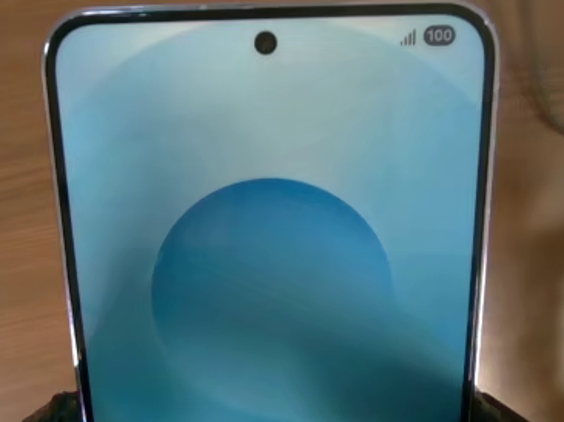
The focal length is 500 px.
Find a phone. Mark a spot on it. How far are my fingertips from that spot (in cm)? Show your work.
Where the fingertips would meet: at (274, 421), depth ≈ 9.5 cm
Phone: at (270, 130), depth ≈ 8.1 cm
Forward = object depth − fingertip depth = 8.1 − 9.5 = -1.4 cm
Right of the fingertips ≈ -0.1 cm
Down from the fingertips ≈ -5.2 cm
Distance = √(forward² + right² + down²) = √((-1.4)² + (-0.1)² + (-5.2)²) = 5.4 cm
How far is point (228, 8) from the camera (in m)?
0.077
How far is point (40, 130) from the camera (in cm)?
28.2
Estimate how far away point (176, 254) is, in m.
0.085
